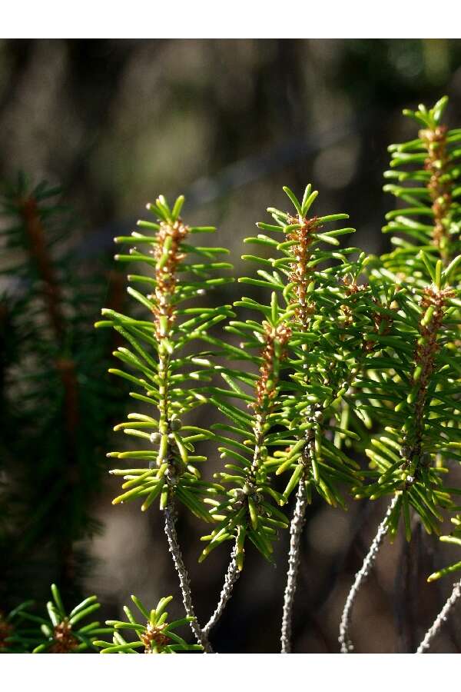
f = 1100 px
Prompt: how long is the upright branch at (313, 365)
I need it in millimetres. A rough figure will do.
Response: It comes to about 81mm.

Prompt: the branch with scale marks at (362, 577) how wide
I need it in millimetres. A rough figure will do.
Response: Best guess: 2mm.

Prompt: how long is the thing, the green plant sprig at (167, 359)
I need it in millimetres. A rough figure will do.
Response: It measures roughly 52mm.

